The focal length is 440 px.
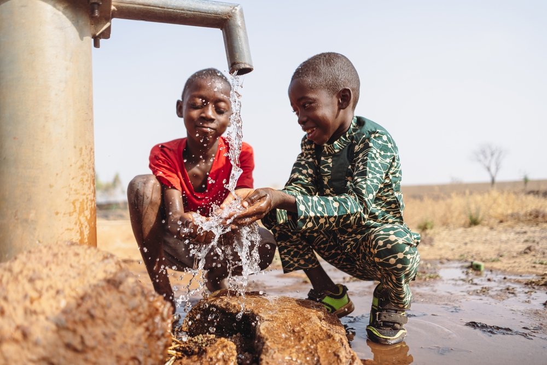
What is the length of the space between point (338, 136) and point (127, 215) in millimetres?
10095

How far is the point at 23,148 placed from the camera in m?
1.58

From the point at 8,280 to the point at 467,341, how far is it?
1.92m

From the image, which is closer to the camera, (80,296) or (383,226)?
(80,296)

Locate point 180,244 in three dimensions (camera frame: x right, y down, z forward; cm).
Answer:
(-55, 37, 262)

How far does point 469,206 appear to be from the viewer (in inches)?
351

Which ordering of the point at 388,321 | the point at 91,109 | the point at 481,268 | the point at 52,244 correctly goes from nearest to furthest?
the point at 52,244
the point at 91,109
the point at 388,321
the point at 481,268

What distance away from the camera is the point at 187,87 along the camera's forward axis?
2.84 m

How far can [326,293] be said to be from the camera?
247 cm

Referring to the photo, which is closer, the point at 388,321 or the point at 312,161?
the point at 388,321

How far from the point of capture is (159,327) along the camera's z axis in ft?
4.25

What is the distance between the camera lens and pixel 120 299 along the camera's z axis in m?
1.21

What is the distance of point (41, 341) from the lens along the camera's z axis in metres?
1.06

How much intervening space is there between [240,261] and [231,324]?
2.52ft

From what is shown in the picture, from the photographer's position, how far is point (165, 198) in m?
2.46

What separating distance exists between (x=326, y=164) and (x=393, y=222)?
0.50 metres

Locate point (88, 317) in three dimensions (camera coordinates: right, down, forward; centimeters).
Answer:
(-48, 35, 113)

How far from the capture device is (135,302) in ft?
4.05

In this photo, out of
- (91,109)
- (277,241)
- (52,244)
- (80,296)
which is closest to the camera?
(80,296)

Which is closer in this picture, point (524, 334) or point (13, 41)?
point (13, 41)

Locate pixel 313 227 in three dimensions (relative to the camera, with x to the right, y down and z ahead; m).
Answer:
(0.19, 0.22, 2.15)

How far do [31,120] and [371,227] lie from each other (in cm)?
166

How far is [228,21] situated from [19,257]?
1369 mm
